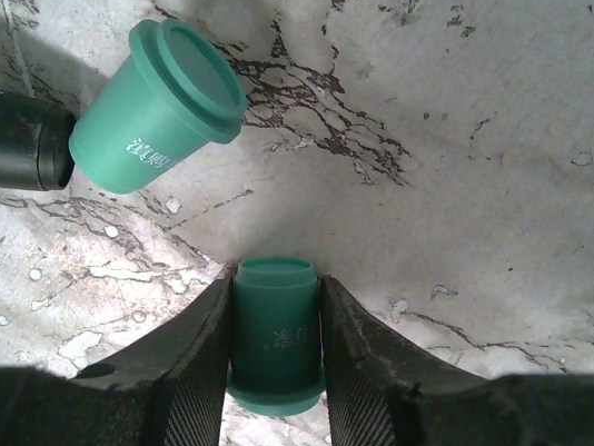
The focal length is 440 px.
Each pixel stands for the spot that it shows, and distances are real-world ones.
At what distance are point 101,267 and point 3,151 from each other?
0.172 ft

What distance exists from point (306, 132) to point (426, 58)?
0.04 meters

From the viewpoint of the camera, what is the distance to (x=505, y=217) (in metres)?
0.14

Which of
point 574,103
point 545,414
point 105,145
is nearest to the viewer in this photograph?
point 545,414

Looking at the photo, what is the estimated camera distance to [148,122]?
0.11 metres

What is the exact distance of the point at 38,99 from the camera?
0.395ft

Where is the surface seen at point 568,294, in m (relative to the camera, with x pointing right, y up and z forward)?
(0.095, -0.025, 0.153)

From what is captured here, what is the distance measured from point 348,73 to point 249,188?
4.6 centimetres

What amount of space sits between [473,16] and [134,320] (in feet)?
0.49

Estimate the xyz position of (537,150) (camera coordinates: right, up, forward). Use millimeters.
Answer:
(75, 22, 139)

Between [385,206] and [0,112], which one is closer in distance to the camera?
[0,112]

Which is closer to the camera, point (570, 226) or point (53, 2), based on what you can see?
point (53, 2)

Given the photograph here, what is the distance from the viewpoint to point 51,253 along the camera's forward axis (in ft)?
0.49

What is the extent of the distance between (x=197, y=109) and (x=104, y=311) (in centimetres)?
9.1

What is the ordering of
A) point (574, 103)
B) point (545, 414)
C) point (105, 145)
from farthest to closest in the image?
point (574, 103) > point (105, 145) > point (545, 414)

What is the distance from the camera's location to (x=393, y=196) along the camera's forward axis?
0.14 metres

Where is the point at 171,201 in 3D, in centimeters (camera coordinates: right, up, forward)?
(-4.1, 0.7, 14.3)

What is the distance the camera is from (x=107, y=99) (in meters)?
0.11

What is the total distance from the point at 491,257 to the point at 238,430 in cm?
11.7

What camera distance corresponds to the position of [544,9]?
0.13 m

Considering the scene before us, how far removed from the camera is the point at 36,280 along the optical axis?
0.499 ft

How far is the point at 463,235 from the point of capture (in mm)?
147
